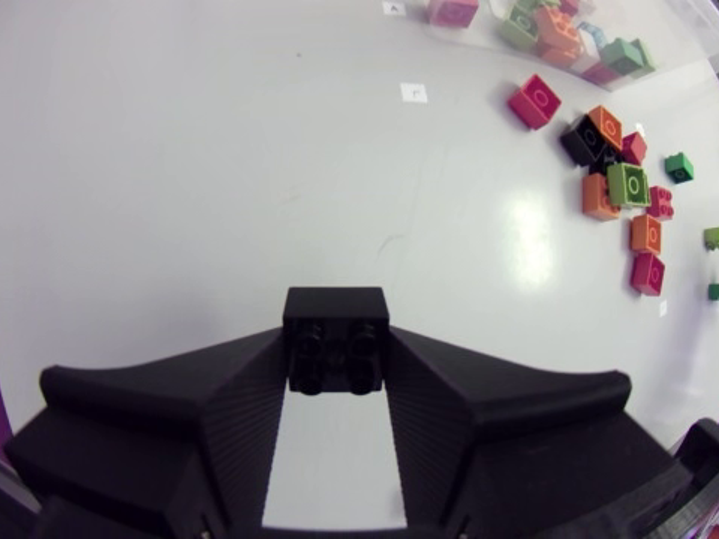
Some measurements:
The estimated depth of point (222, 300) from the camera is 19.0 centimeters.
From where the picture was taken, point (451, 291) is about 21.3 centimeters away.
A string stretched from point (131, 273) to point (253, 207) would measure 9.2 centimeters.
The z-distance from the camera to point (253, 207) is 19.4 centimeters.
